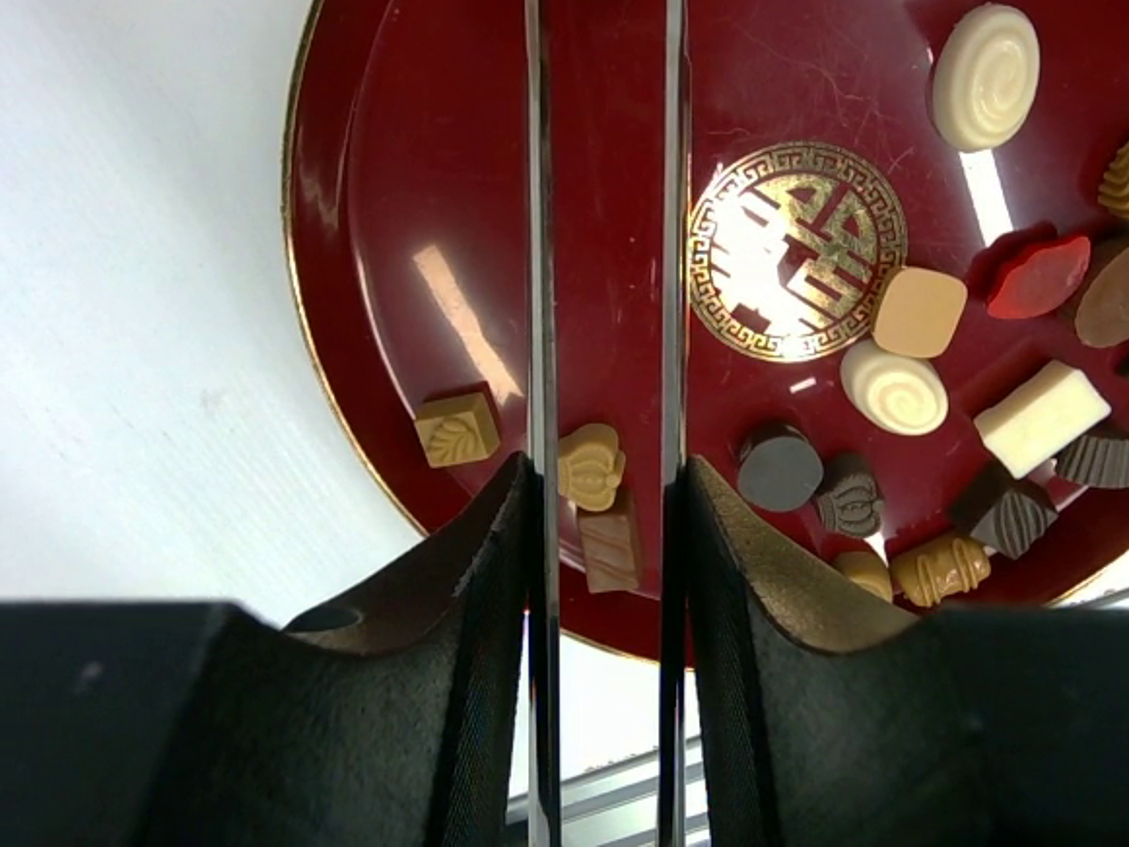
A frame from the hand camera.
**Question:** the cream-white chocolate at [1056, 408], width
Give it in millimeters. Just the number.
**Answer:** 24

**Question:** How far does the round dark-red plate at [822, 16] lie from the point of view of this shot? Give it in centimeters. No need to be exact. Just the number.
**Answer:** 21

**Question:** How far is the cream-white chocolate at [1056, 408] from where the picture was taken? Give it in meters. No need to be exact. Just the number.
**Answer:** 0.24

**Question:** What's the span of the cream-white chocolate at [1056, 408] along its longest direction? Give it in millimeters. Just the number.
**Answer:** 36

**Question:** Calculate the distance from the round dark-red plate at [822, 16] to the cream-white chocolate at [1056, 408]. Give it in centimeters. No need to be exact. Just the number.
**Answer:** 14

